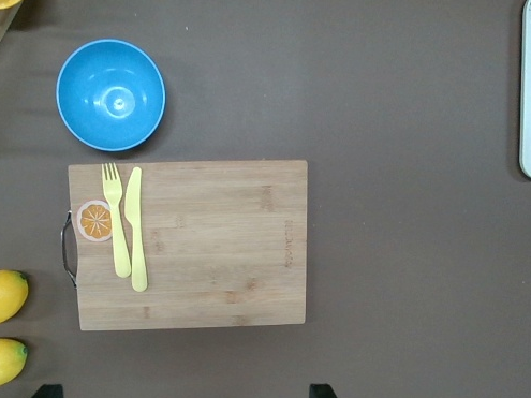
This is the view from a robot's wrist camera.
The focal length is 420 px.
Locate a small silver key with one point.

no small silver key in this image

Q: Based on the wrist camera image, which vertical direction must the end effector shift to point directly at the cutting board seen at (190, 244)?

up

